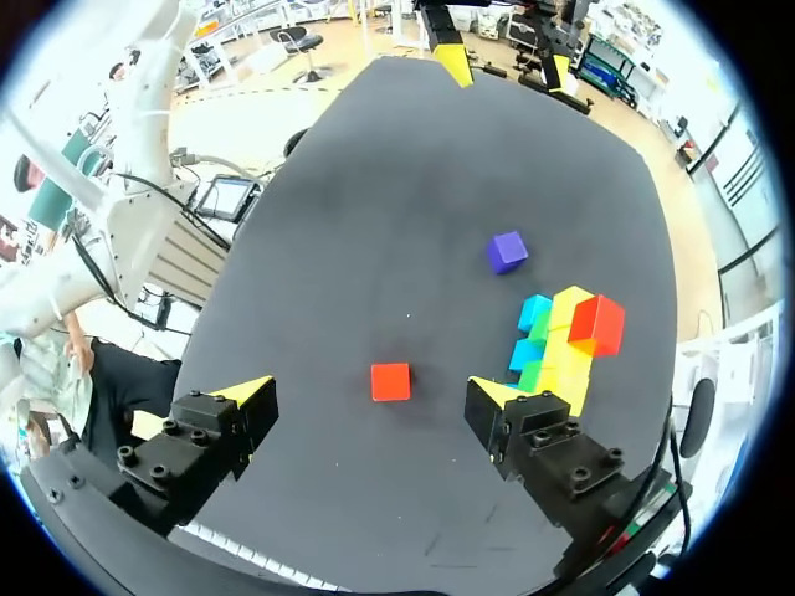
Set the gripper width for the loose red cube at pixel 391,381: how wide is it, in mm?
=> 32
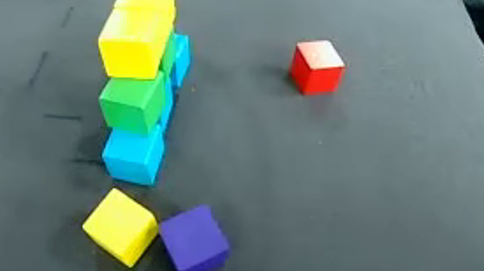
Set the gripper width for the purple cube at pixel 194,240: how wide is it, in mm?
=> 32
